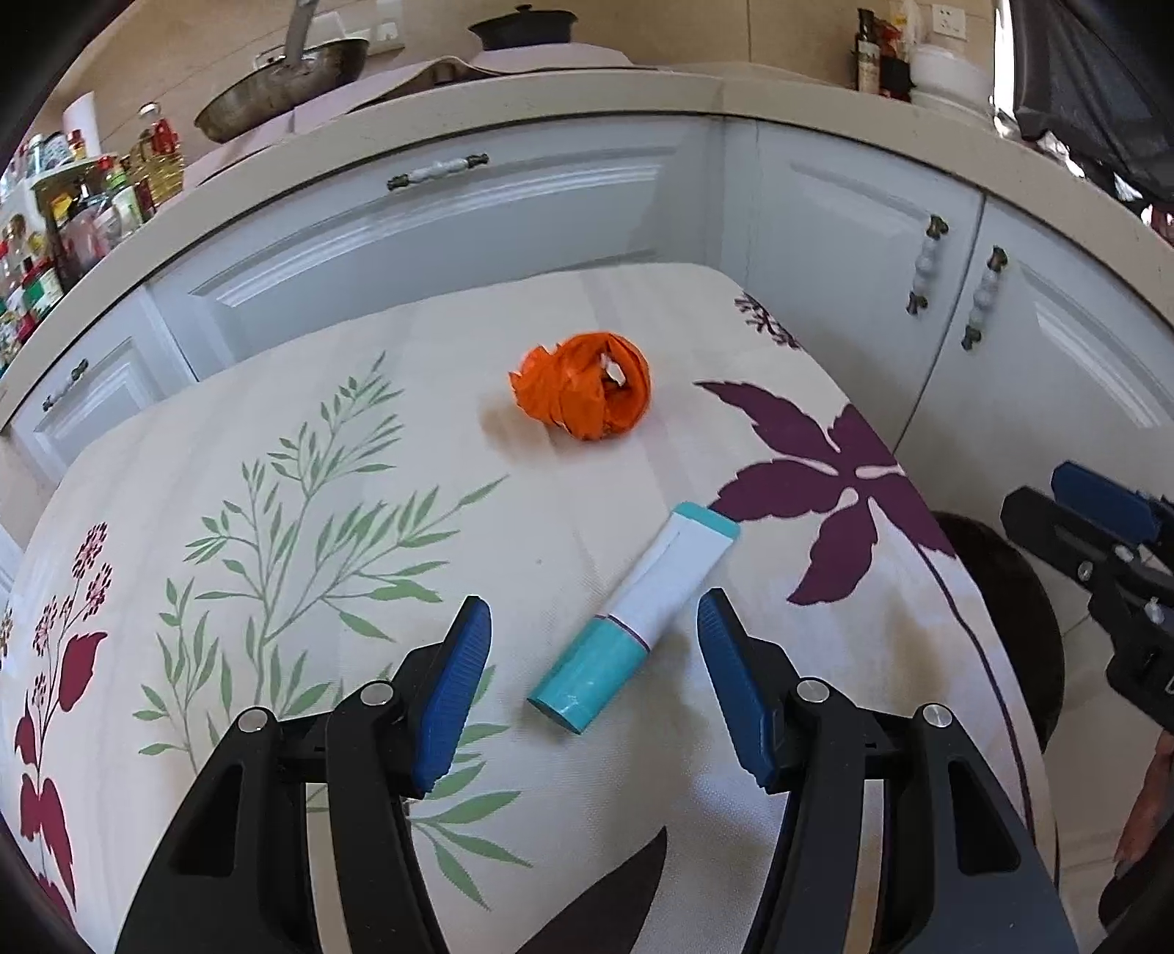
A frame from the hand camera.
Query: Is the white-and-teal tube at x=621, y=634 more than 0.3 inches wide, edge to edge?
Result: yep
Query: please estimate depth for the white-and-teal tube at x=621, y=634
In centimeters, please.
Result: ~11.9 centimeters
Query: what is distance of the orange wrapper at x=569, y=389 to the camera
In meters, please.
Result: ~0.161 meters
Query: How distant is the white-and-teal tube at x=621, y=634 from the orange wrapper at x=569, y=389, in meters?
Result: ~0.089 meters
